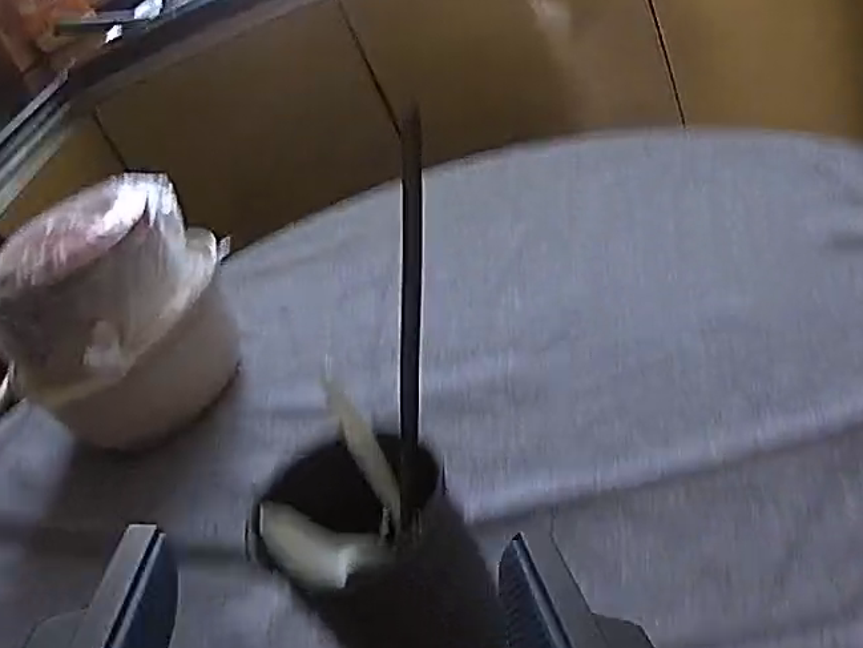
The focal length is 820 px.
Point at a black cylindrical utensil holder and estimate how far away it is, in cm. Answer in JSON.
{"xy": [415, 624], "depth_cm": 29.4}
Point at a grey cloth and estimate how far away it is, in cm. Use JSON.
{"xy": [806, 433], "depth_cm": 33.9}
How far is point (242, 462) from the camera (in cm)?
51.6
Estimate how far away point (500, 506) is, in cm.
39.6
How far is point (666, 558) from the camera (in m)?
0.329
